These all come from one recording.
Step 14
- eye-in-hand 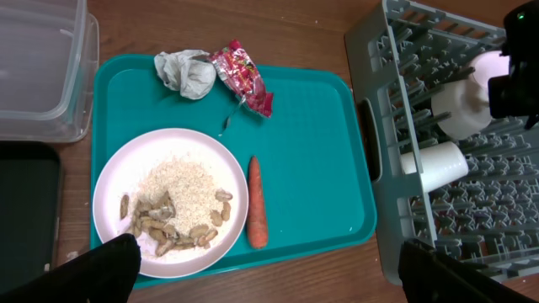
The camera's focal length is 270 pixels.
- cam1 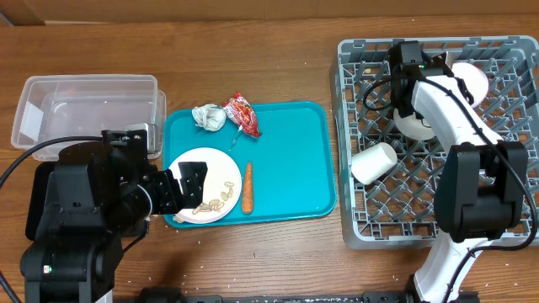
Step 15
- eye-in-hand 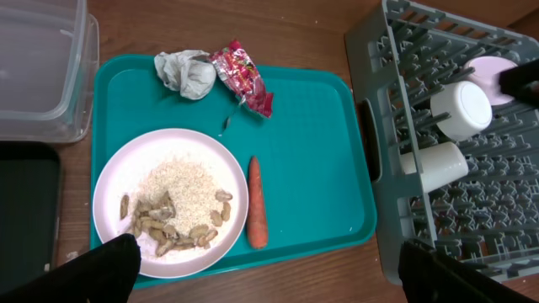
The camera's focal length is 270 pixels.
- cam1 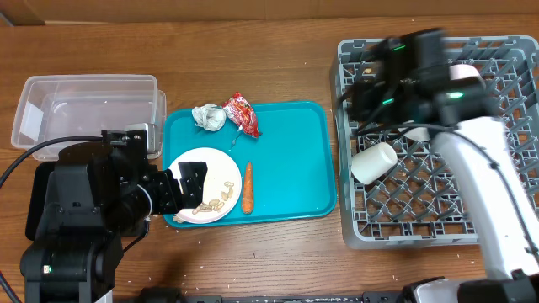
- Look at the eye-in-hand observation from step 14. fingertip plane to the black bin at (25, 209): 17.3 centimetres
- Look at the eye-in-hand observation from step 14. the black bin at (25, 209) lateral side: Left
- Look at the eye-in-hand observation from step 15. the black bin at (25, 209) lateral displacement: 27.5 centimetres left
